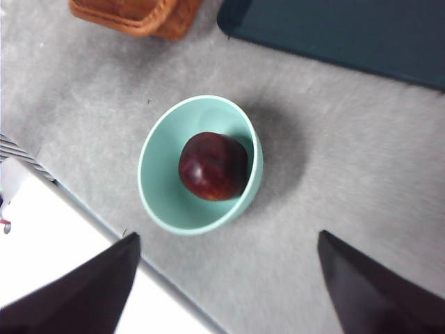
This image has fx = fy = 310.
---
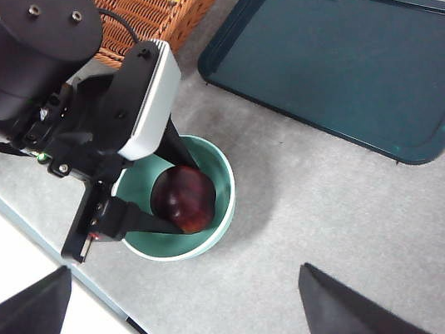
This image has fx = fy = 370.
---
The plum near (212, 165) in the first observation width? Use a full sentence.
The width across the plum near (212, 165) in the first observation works out to 6.2 centimeters.
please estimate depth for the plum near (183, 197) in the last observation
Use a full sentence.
The distance between the lens and the plum near (183, 197) in the last observation is 30.7 centimeters.
